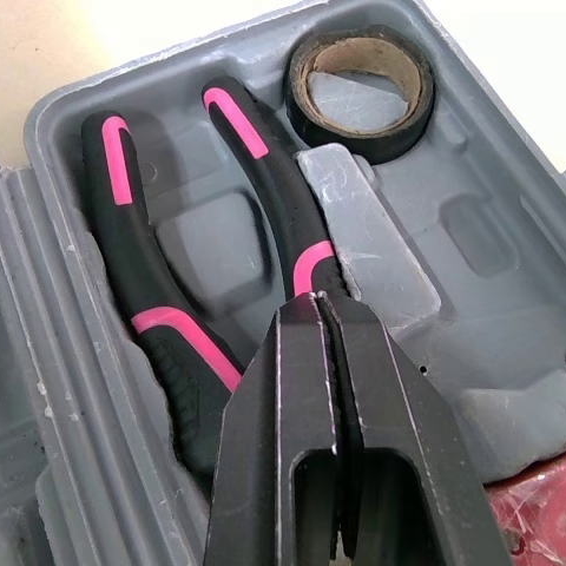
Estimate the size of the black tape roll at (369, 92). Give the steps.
True size ≈ 4.3 cm
Endpoints: (289, 69), (431, 110)
Size in the image = sqrt((431 - 289)^2 + (110 - 69)^2) = 148 px
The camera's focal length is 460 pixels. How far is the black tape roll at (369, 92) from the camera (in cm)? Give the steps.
Depth = focal length * true size / size in the image = 460 * 4.3 / 148 = 13.4 cm
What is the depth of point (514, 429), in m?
0.095
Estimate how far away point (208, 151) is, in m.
0.139
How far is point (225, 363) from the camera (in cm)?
10.1
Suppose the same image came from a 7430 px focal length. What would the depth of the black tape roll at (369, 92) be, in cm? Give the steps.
Depth = focal length * true size / size in the image = 7430 * 4.3 / 148 = 215.9 cm
